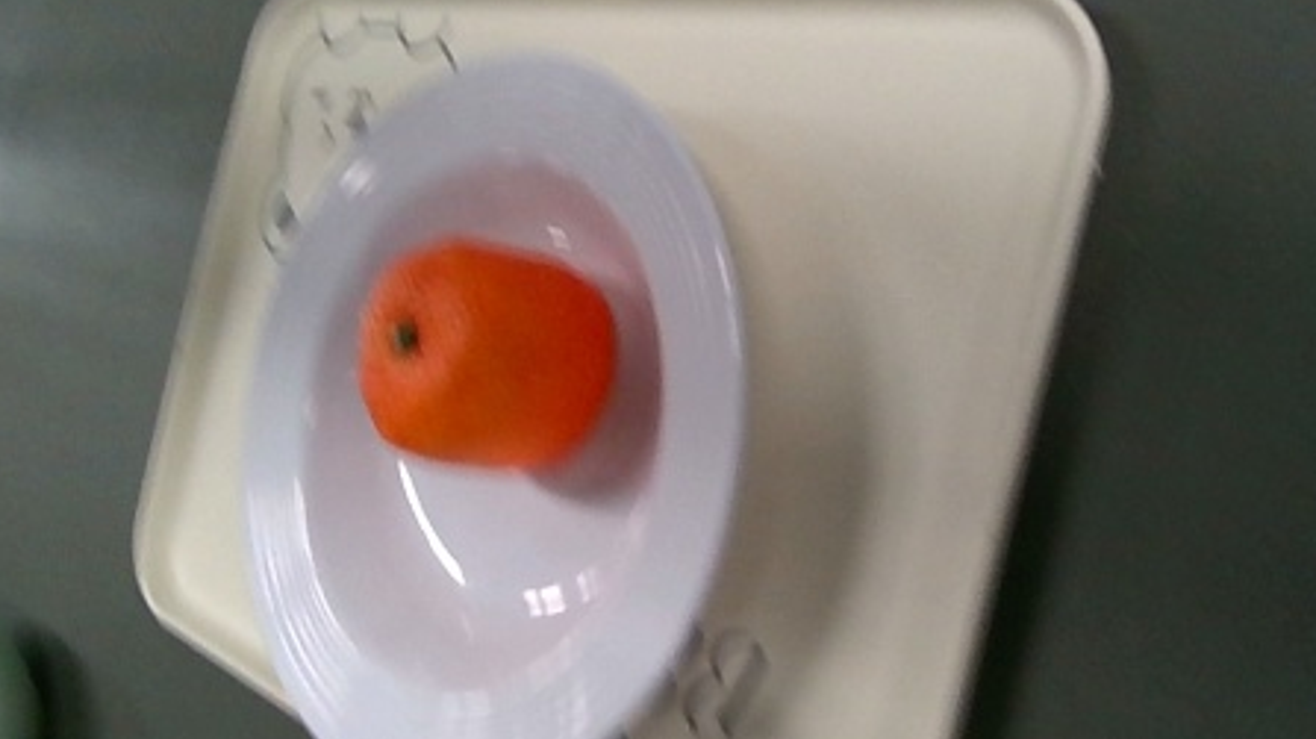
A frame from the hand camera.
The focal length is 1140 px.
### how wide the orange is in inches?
2.9

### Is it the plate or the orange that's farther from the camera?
plate

